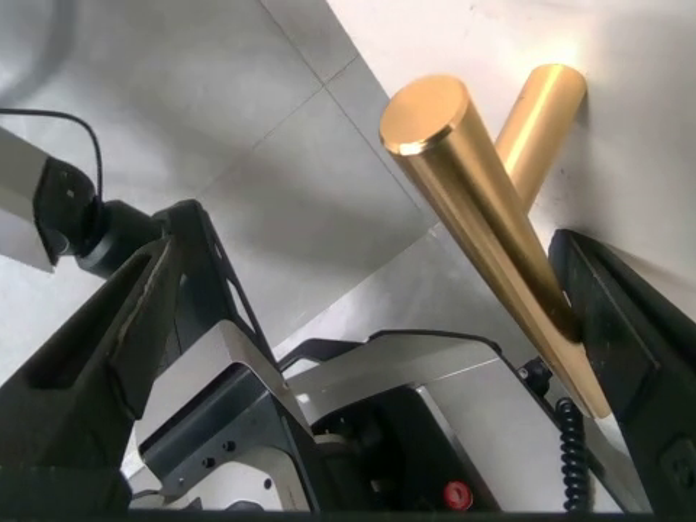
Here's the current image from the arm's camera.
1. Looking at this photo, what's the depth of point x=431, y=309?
Close to 87.3 cm.
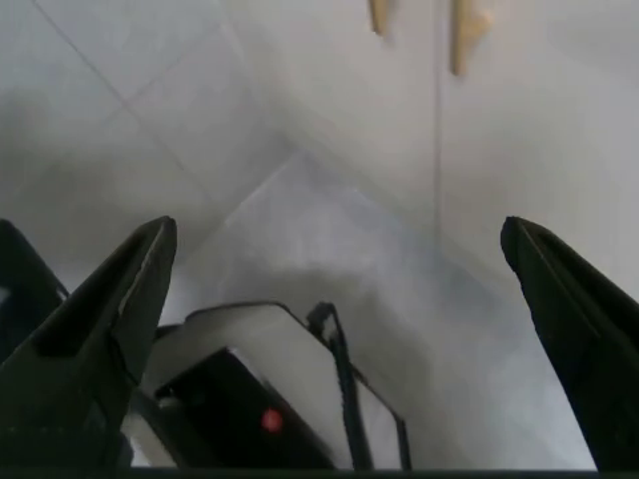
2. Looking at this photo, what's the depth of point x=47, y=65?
Close to 58.1 cm.
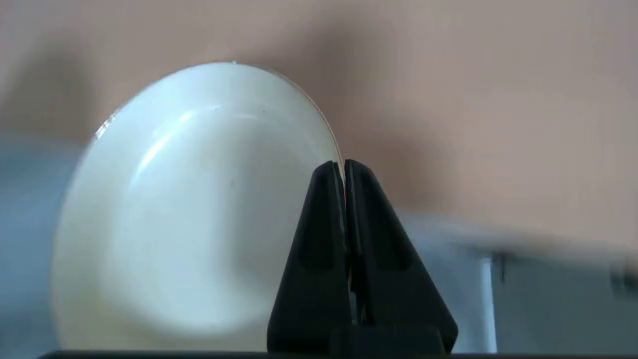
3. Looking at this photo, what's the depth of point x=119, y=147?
Close to 17.6 cm.
